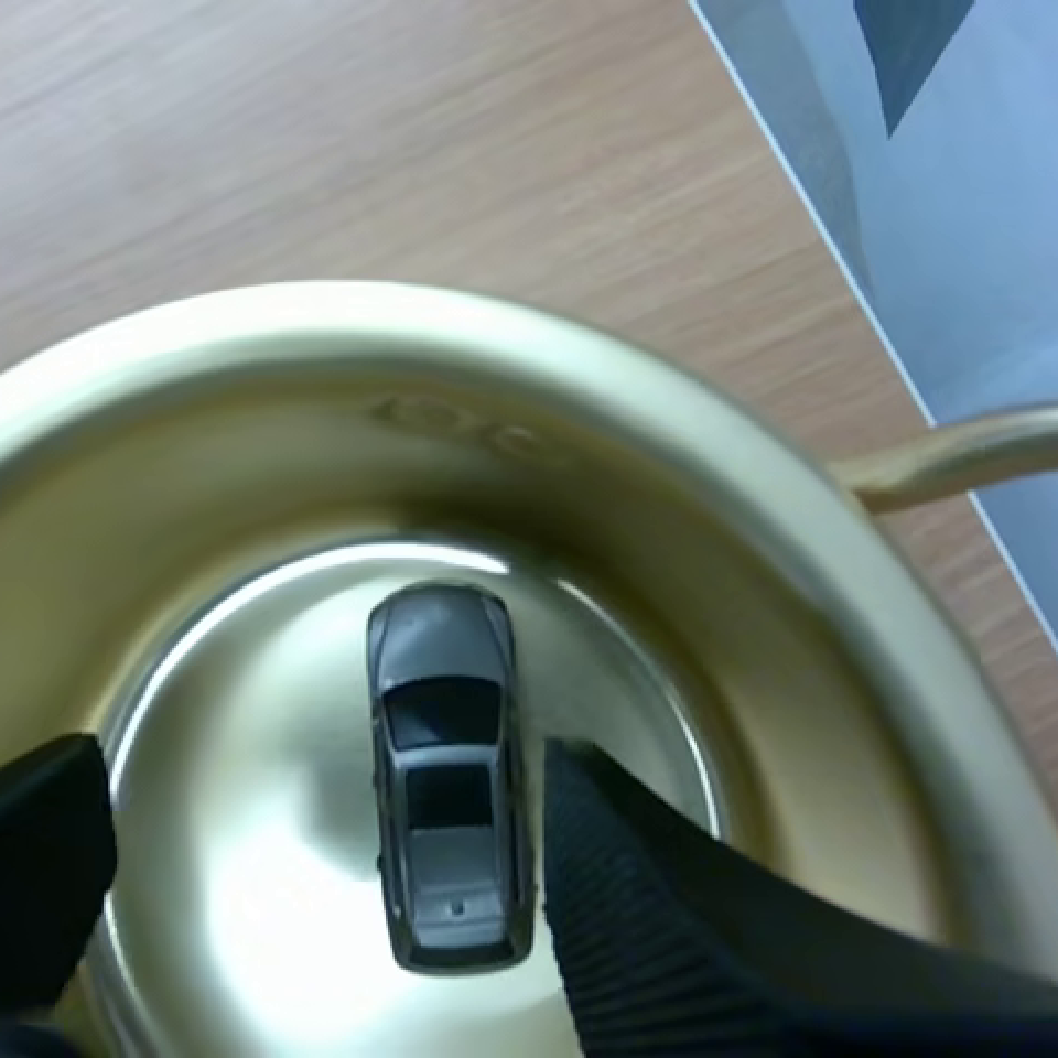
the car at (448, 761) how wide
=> About 2.3 cm, judging by the image.
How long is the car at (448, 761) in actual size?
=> It measures roughly 6.1 cm.
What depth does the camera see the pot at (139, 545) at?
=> It's 13.9 cm away.
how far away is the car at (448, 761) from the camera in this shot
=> I'd estimate 13.0 cm.
